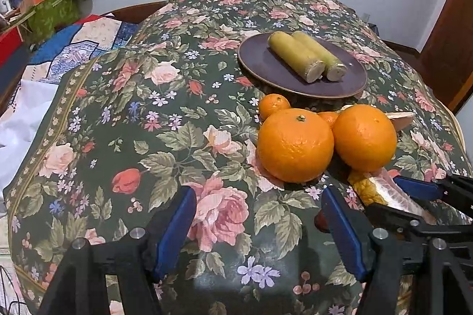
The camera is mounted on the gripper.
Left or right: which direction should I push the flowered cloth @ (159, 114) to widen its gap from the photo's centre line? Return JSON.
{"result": "left"}

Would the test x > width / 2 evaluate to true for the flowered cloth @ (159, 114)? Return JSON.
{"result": "no"}

